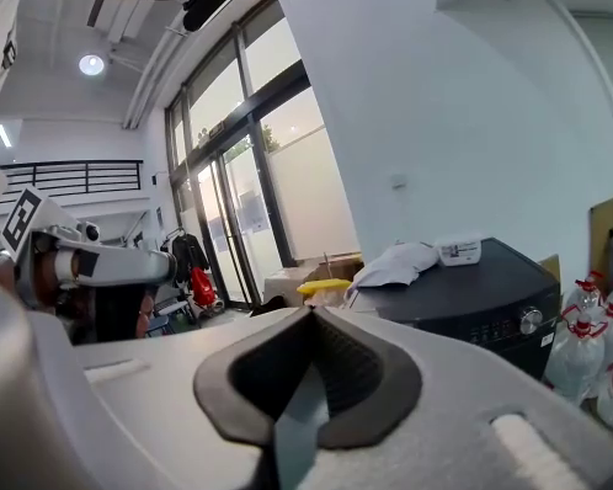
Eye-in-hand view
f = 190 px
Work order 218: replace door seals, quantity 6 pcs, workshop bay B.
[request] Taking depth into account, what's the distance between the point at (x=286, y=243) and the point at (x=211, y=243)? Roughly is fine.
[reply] The segment joining the point at (x=286, y=243) and the point at (x=211, y=243) has a length of 1.6 m.
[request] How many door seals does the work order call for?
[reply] 6 pcs
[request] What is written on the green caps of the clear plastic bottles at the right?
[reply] The caps are red, not green.
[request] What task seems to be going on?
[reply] It's not clear; your gripper is just facing a room with a dark appliance and no task is evident.
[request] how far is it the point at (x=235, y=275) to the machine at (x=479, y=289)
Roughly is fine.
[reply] A string stretched from the point at (x=235, y=275) to the machine at (x=479, y=289) would measure 2.8 m.
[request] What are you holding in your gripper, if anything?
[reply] Nothing that can be clearly made out.
